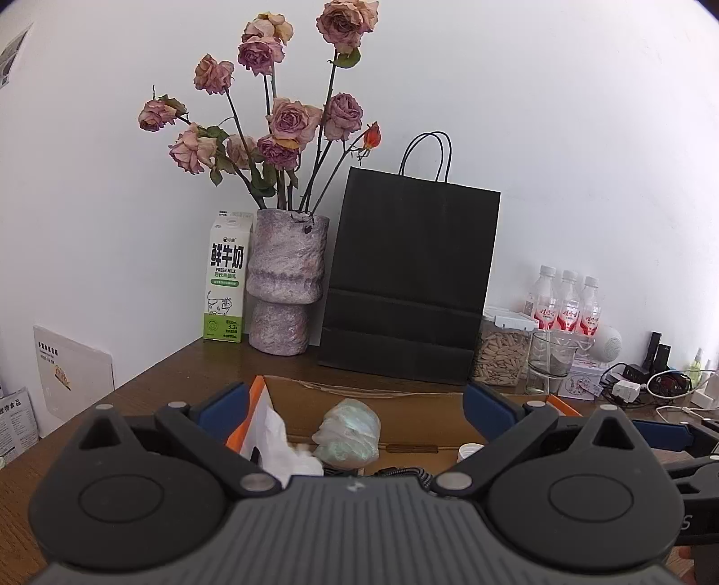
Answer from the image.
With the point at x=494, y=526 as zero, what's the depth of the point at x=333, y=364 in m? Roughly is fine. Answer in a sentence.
The extra depth of the point at x=333, y=364 over the point at x=494, y=526 is 0.50m.
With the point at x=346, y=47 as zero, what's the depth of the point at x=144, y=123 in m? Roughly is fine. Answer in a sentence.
The extra depth of the point at x=144, y=123 over the point at x=346, y=47 is 0.08m.
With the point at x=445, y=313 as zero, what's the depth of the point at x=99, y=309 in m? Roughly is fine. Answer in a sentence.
The extra depth of the point at x=99, y=309 over the point at x=445, y=313 is 0.16m.
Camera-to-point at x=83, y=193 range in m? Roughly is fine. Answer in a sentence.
The point at x=83, y=193 has a depth from the camera of 0.64m.
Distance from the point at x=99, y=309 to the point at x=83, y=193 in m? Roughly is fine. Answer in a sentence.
In the real scene, the point at x=83, y=193 and the point at x=99, y=309 are separated by 0.32m, point to point.
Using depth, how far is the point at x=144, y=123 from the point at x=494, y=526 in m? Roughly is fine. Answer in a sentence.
The vector from the point at x=144, y=123 to the point at x=494, y=526 has a length of 0.62m.
